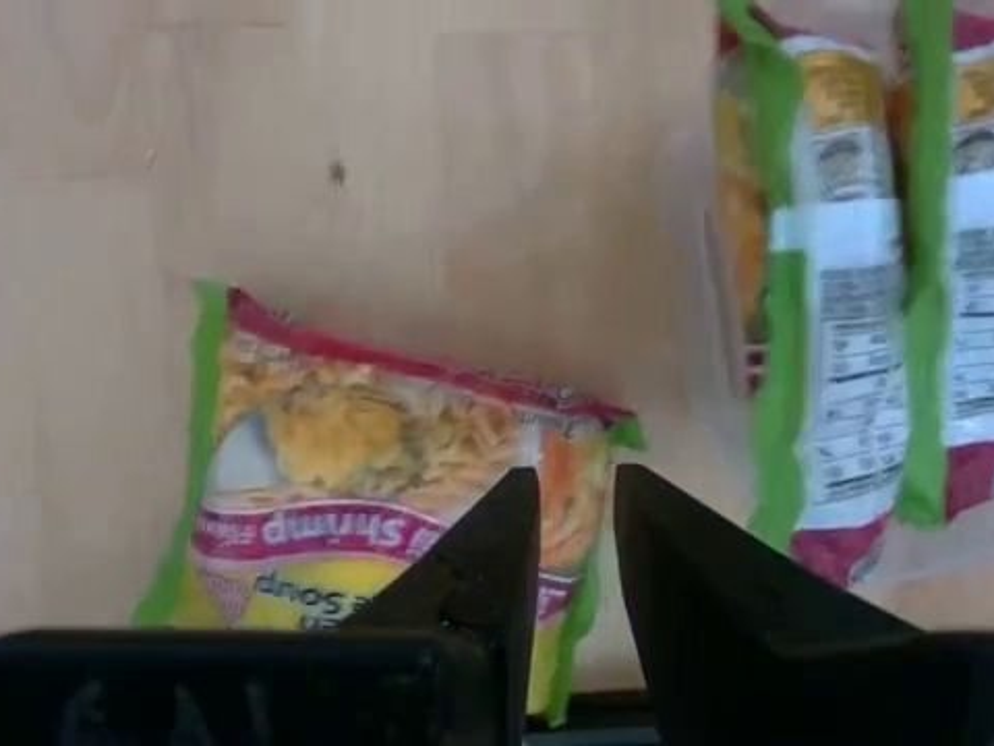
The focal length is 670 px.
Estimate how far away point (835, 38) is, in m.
0.12
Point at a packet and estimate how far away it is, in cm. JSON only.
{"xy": [802, 127], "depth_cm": 11.3}
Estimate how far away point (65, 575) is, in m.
0.23
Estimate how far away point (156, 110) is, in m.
0.21
